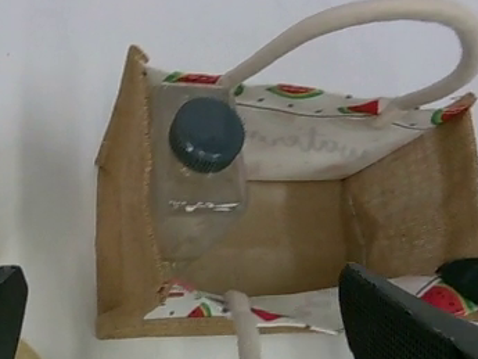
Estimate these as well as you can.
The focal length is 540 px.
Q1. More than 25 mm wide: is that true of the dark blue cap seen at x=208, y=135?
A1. yes

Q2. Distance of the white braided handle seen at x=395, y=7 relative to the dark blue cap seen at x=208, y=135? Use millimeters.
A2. approximately 95 mm

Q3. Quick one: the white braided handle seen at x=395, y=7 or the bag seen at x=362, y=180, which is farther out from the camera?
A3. the bag

